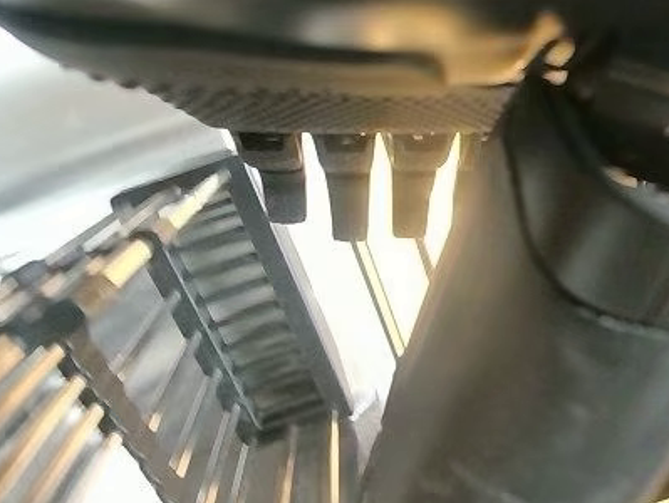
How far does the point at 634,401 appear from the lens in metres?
0.05

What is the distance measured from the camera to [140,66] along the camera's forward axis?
0.07 m

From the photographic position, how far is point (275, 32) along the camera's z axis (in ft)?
0.18

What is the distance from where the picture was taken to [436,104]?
6.9 centimetres

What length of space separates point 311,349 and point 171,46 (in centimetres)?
30.0

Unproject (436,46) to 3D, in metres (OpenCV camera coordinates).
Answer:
(0.011, -0.021, 0.053)

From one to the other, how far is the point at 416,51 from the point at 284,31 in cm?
1.4

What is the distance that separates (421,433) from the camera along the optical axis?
65mm

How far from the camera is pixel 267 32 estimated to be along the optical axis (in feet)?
0.18

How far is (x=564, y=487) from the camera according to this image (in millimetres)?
56

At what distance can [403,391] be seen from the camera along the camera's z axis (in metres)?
0.07

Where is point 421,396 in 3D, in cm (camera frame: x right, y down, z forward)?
(1.1, 1.9, 6.5)

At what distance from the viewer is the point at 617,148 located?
5.2 centimetres

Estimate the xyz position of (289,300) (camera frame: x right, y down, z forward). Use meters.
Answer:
(-0.029, 0.033, 0.338)

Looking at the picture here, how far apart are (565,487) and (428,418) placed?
18mm

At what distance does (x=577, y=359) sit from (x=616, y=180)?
0.02 meters

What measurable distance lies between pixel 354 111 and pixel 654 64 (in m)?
0.04
